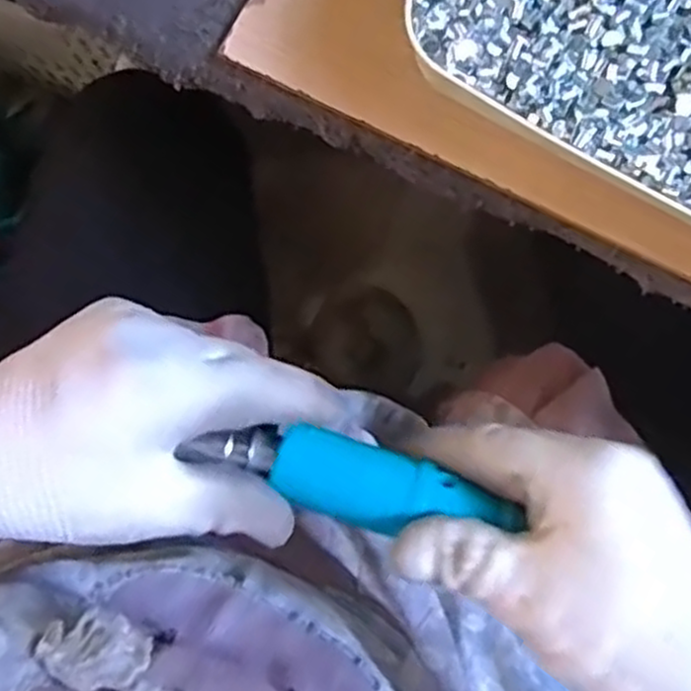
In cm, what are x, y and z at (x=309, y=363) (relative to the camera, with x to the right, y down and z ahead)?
(-4.0, 1.6, 88.5)

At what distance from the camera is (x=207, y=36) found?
0.335m

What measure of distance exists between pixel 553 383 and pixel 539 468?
0.818 ft

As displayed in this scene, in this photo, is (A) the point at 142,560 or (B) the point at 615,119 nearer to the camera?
(B) the point at 615,119

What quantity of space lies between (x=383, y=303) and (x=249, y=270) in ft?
0.845

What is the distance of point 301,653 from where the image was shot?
0.312m

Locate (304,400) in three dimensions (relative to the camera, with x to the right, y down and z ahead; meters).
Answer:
(-0.014, 0.019, 0.284)

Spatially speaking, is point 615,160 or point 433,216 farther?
point 433,216

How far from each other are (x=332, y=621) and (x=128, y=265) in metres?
0.412

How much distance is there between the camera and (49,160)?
58.6 centimetres

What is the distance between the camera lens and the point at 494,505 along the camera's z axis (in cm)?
28.8

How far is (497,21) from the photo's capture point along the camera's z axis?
276mm

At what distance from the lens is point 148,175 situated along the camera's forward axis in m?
0.618

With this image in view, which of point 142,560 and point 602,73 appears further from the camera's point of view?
point 142,560

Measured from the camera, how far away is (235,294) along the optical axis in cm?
67.3

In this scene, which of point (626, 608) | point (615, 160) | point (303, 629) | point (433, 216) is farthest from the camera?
point (433, 216)

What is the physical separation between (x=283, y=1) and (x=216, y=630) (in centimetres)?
26.8

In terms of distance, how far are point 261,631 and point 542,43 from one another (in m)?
0.254

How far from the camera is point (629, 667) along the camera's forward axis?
9.79 inches

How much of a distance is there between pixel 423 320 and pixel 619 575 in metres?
0.640

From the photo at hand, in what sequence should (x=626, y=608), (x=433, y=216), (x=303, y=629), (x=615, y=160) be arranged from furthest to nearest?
1. (x=433, y=216)
2. (x=303, y=629)
3. (x=615, y=160)
4. (x=626, y=608)

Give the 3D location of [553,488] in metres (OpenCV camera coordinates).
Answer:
(0.073, 0.048, 0.270)

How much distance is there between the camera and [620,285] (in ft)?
2.027
